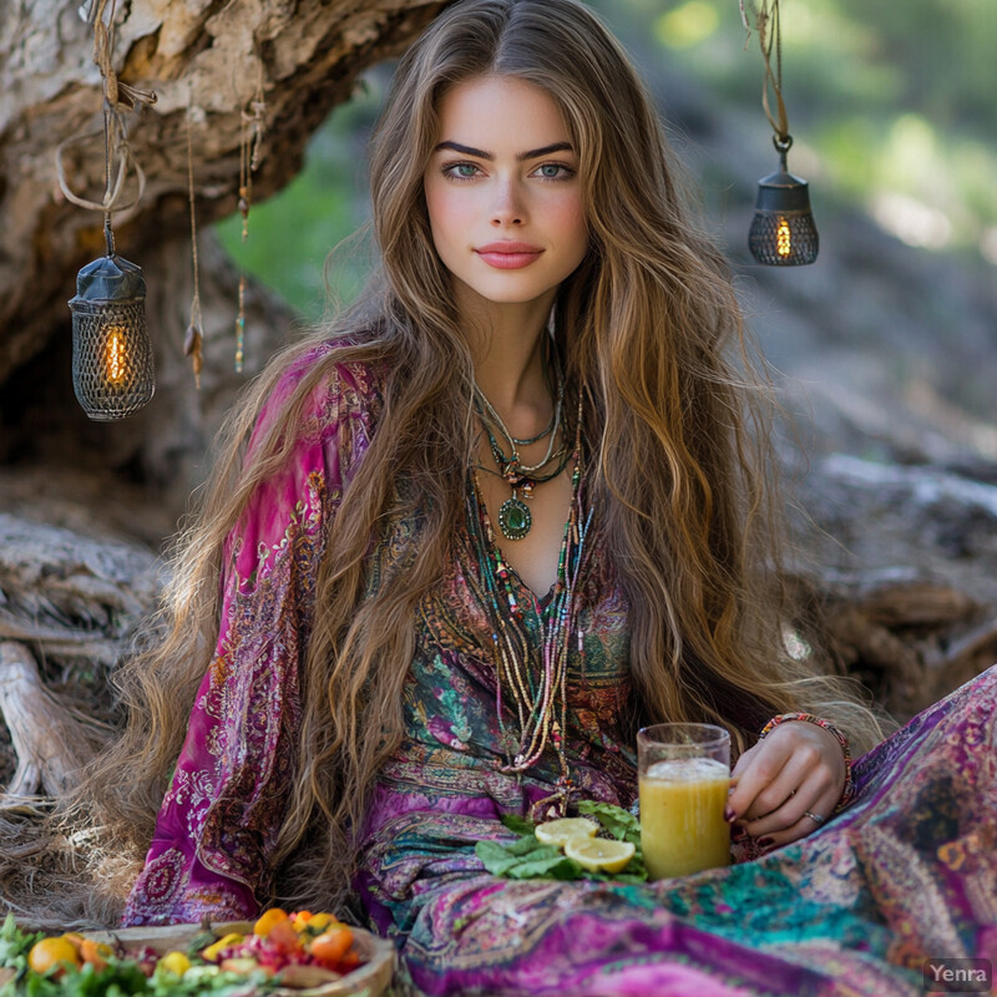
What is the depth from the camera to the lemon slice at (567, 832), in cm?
204.9
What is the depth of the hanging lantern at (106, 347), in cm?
210.9
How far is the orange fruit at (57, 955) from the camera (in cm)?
193.6
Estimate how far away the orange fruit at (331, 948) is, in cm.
194.4
